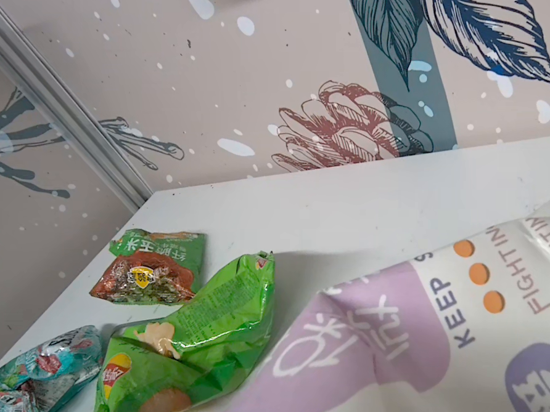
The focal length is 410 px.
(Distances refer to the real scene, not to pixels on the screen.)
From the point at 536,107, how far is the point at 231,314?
40.7 centimetres

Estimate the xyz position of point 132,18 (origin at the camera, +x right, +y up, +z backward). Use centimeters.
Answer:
(-18.1, 24.0, -67.6)

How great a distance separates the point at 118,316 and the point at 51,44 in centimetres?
42.1

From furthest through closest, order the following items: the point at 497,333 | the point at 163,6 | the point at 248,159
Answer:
the point at 248,159 > the point at 163,6 > the point at 497,333

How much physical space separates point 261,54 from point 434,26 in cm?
24.3

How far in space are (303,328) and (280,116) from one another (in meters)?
0.548

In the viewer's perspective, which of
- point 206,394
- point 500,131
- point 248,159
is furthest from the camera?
point 248,159

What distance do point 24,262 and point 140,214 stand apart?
176mm

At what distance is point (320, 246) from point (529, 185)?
252 mm

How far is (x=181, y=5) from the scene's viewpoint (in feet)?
2.051

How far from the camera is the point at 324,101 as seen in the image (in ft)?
1.968

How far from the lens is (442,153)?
0.522m

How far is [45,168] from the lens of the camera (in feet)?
2.734

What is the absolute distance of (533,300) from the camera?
4.87 inches

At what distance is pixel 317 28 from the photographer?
0.542 meters

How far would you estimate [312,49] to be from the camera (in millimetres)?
563

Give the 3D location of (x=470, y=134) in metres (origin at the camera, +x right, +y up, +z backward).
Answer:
(0.256, 0.090, -0.509)

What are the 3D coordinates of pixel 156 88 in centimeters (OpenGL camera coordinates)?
(-16.9, 16.7, -74.3)

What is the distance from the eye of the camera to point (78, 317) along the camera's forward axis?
0.673 metres

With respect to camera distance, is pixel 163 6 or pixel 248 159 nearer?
pixel 163 6

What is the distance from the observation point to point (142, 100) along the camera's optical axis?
30.49 inches

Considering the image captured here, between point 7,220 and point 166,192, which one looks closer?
point 7,220

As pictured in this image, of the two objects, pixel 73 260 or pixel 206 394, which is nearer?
pixel 206 394
